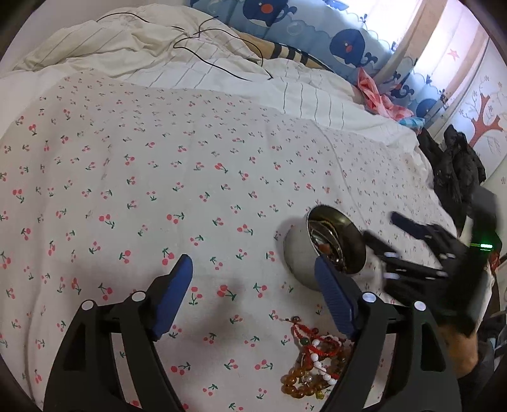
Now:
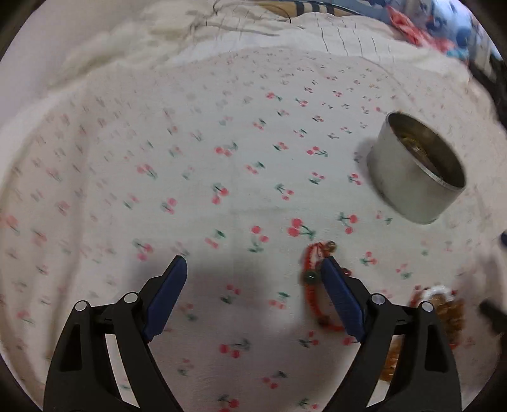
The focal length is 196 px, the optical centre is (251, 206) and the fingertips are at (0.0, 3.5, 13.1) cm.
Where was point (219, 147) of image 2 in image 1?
[169, 214]
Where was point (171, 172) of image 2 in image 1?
[127, 226]
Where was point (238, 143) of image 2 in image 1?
[185, 212]
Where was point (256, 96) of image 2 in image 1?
[206, 163]
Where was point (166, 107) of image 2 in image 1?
[127, 148]
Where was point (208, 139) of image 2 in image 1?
[161, 201]
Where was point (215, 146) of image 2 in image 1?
[166, 211]
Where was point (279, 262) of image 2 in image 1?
[209, 312]
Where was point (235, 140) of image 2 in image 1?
[183, 209]
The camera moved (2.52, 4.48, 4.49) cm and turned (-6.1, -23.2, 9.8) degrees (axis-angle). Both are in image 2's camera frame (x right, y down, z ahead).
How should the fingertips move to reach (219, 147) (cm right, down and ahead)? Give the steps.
Same point in image 1: (169, 214)
Lens distortion: too large to triangulate
Estimated depth ≈ 16.5 cm
Right of the camera ≈ -2.9 cm
Down from the camera ≈ -5.1 cm
Offset = (right, down, depth) − fingertips = (-2.9, -5.1, 16.5) − (0.0, 3.5, 13.1) = (-2.9, -8.6, 3.4) cm
Is that point where the fingertips would close? no
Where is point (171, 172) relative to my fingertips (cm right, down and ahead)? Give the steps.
Same point in image 1: (127, 226)
Lens distortion: too large to triangulate
Estimated depth ≈ 16.1 cm
Right of the camera ≈ -7.1 cm
Down from the camera ≈ -3.0 cm
Offset = (right, down, depth) − fingertips = (-7.1, -3.0, 16.1) − (0.0, 3.5, 13.1) = (-7.1, -6.5, 3.0) cm
Is that point where the fingertips would close? no
